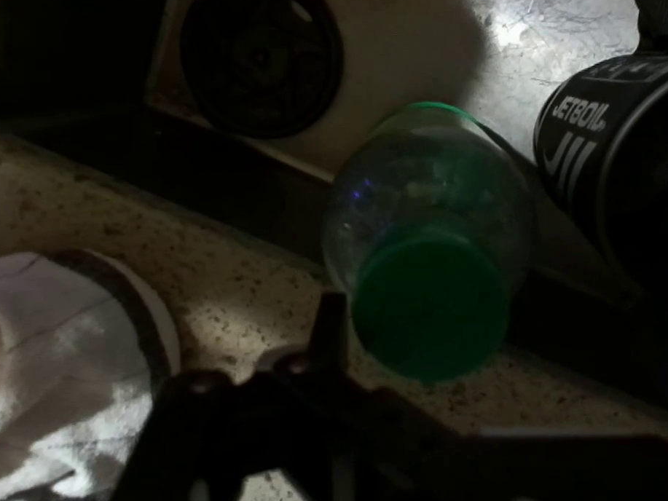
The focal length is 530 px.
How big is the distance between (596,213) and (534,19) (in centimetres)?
19.7

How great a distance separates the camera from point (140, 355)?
9.69 inches

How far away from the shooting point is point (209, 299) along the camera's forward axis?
26.0 centimetres

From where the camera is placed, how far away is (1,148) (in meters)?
0.25

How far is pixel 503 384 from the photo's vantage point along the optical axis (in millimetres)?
252

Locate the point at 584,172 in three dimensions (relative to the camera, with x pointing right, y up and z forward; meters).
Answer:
(0.103, 0.032, 0.210)

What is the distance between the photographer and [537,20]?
335 mm

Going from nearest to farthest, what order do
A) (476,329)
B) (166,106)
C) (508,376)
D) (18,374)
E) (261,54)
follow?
1. (476,329)
2. (18,374)
3. (508,376)
4. (261,54)
5. (166,106)

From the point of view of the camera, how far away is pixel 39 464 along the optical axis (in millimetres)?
249

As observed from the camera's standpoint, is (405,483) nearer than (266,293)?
Yes

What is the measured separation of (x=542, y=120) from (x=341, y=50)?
13.9 cm

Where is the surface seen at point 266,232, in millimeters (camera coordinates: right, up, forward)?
(-33, 9, 271)

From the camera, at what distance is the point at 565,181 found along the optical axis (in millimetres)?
241

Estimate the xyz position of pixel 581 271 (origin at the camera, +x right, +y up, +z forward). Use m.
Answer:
(0.184, -0.015, 0.381)

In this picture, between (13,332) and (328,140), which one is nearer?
(13,332)

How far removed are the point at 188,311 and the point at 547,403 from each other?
0.18 metres

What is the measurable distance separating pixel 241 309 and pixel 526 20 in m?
0.26

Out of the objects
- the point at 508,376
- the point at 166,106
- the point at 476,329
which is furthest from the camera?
the point at 166,106

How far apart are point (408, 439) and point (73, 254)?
0.700 feet

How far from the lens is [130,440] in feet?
0.83

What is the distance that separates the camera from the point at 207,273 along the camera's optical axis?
0.838ft

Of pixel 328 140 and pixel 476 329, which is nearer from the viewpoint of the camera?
pixel 476 329

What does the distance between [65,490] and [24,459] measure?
0.04 metres
